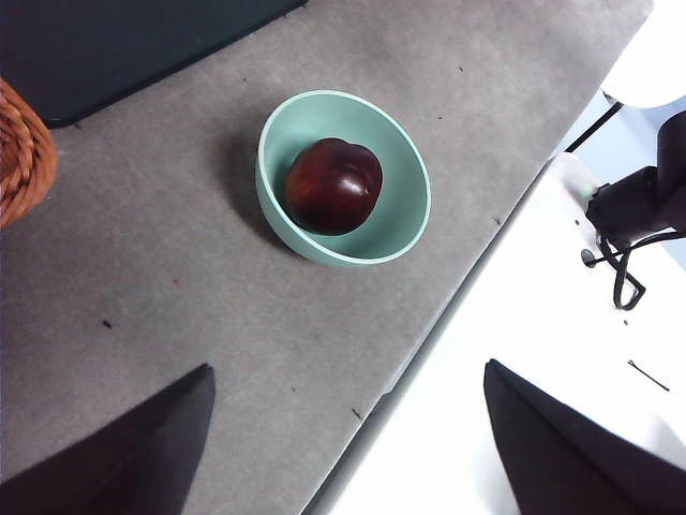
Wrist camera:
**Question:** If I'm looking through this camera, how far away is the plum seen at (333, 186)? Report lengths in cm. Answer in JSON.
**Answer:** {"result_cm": 29.7}

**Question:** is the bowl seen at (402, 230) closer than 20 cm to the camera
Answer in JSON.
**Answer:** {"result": false}

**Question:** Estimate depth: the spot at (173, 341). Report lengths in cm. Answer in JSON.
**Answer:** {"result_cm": 28.0}

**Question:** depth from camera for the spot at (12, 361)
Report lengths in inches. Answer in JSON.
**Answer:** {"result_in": 9.5}

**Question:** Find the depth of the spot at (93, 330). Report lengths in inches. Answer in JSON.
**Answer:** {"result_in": 10.4}

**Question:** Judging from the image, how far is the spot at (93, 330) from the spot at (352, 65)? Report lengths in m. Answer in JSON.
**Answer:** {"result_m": 0.289}

